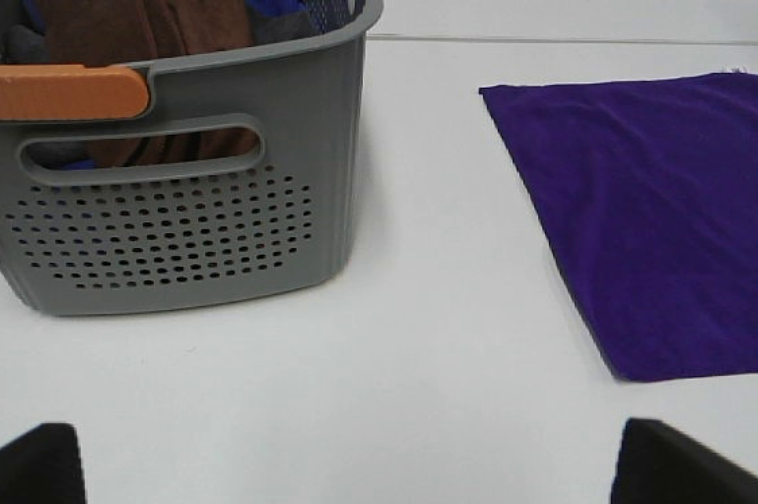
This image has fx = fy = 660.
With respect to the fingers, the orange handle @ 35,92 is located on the left.
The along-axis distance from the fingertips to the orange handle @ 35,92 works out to 0.21 m.
